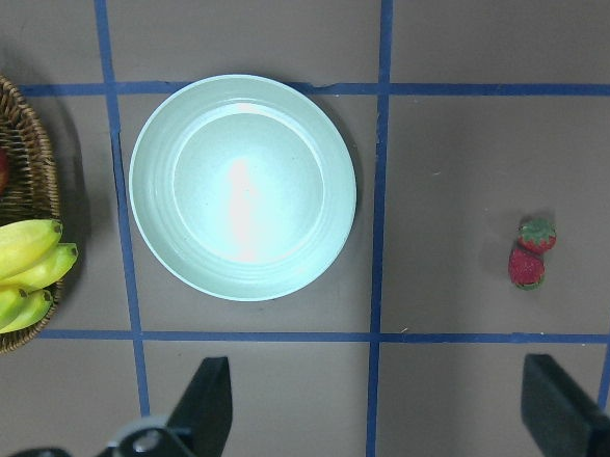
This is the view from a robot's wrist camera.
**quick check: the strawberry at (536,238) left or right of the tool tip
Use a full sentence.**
Horizontally, the strawberry at (536,238) is offset from the gripper to the right.

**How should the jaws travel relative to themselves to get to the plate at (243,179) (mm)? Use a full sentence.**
From the current fingertip position, the plate is reached by moving 106 mm to the left, 41 mm up and 292 mm forward.

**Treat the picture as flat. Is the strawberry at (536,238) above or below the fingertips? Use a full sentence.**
The strawberry at (536,238) appears above the fingertips in the picture.

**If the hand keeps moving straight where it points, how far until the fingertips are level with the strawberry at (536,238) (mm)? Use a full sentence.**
The approach depth from the fingertips to the strawberry at (536,238) is about 280 mm.

